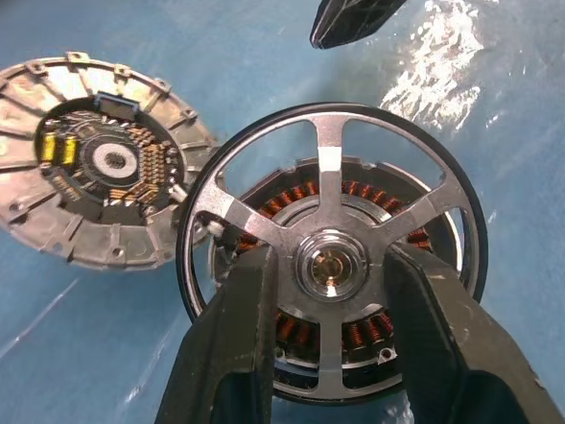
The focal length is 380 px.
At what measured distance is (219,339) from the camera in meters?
0.063

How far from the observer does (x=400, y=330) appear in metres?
0.081

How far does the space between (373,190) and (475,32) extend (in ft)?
0.752

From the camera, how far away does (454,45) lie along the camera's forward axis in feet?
0.873

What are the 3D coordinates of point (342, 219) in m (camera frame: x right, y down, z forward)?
(0.015, 0.002, 0.093)

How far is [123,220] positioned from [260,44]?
0.679 feet

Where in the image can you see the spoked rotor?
(329,267)

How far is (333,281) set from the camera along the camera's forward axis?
0.304ft

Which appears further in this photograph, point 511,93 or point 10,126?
point 511,93

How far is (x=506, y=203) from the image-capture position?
18.3cm

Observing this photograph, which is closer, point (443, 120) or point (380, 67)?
point (443, 120)

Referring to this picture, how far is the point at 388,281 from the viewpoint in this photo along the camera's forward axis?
90 millimetres

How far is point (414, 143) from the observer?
93 mm

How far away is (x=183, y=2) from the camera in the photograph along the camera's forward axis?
13.21 inches

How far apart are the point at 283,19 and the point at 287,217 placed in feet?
0.785

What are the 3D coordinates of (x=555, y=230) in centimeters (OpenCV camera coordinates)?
(12.9, 0.9, 17.2)

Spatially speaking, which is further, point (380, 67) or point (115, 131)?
point (380, 67)

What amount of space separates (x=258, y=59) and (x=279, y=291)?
222mm
